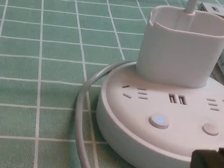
Operator: Can you tell how far the lit button at (159, 120) is from the camera? I need it in metres.
Robot: 0.292 m
Operator: Can you tell how far the plain button at (210, 129) is from the camera? I need it in metres.
Robot: 0.296 m
Operator: Can you tell how far pixel (182, 141) is from the camera? I need it in metres.
Robot: 0.282 m
Operator: Can you tell how far pixel (181, 121) is from the camera? I need it in metres.
Robot: 0.300 m
Operator: Can you tell how far pixel (10, 159) is from the camera? I need it in metres.
Robot: 0.278 m
